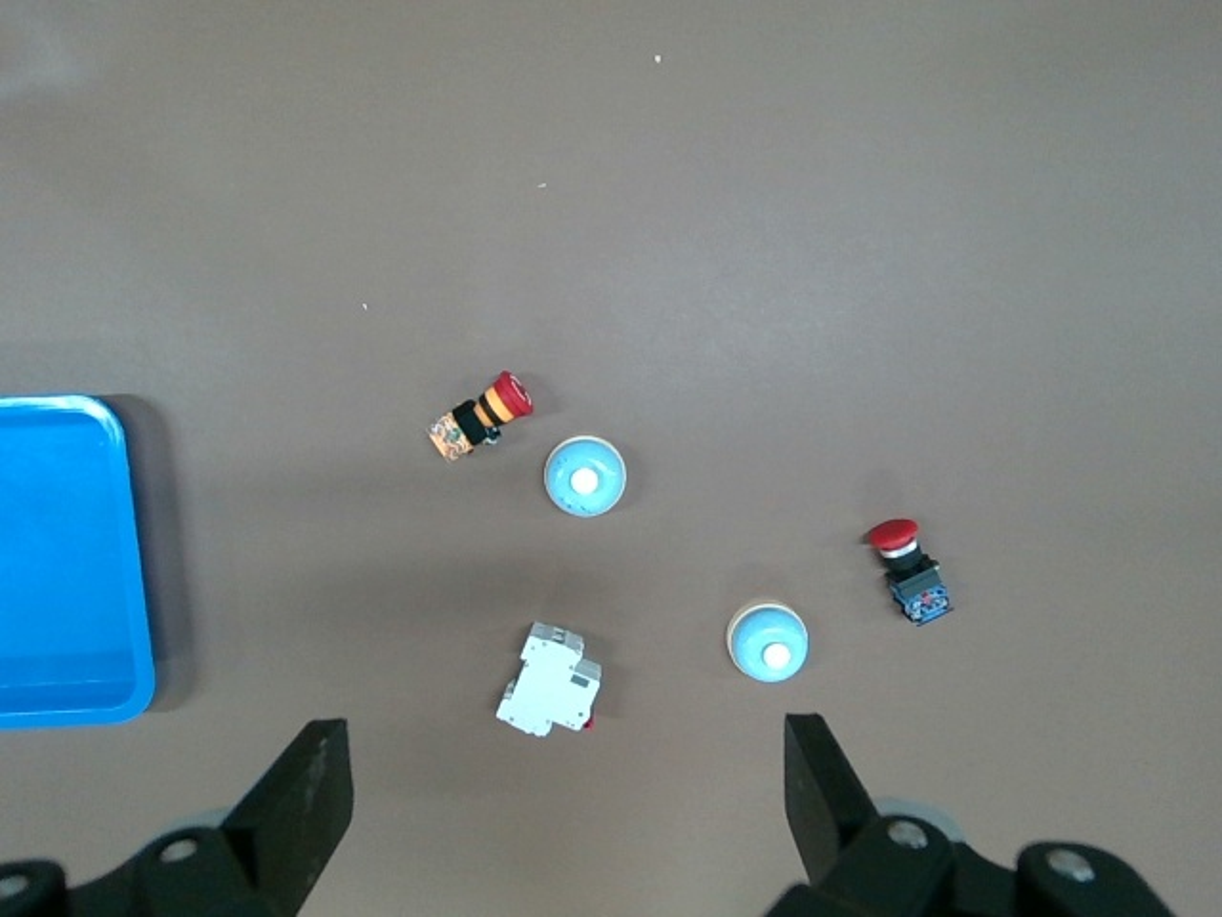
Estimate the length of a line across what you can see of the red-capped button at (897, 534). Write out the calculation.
Real size ≈ 3.7 cm
Endpoints: (867, 534), (917, 534)
Size in the image = 917 - 867 = 50 px
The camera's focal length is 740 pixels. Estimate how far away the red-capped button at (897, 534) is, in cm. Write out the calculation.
Distance from the camera = focal length · real size / size in the image = 740 · 3.7 / 50 = 54.8 cm
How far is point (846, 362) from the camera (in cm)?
57.5
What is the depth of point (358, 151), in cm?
56.0
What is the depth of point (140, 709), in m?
0.58
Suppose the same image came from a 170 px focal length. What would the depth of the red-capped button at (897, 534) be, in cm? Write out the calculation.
Distance from the camera = focal length · real size / size in the image = 170 · 3.7 / 50 = 12.6 cm
